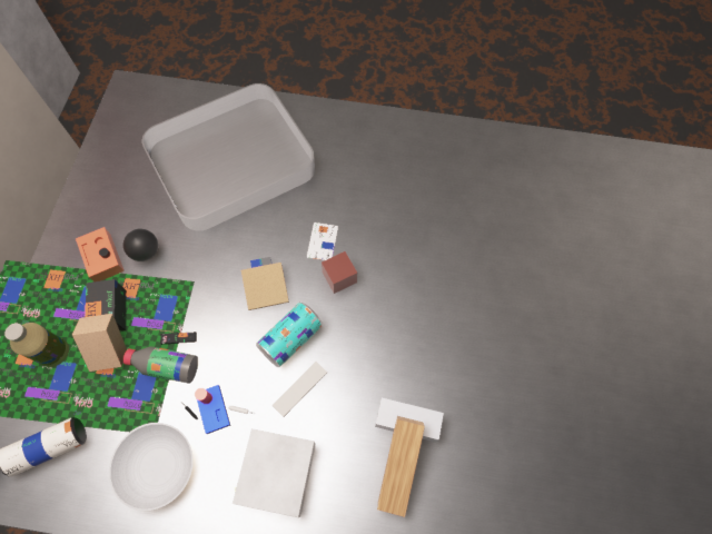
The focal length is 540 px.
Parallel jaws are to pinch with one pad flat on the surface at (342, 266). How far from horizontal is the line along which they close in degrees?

90

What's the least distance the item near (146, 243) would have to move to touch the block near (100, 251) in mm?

21

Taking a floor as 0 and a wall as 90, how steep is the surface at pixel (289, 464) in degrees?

0

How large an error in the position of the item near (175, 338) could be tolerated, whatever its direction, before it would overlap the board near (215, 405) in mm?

100

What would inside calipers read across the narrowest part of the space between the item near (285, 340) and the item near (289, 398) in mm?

40

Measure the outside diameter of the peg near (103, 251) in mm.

19

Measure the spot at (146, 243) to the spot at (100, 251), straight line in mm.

97

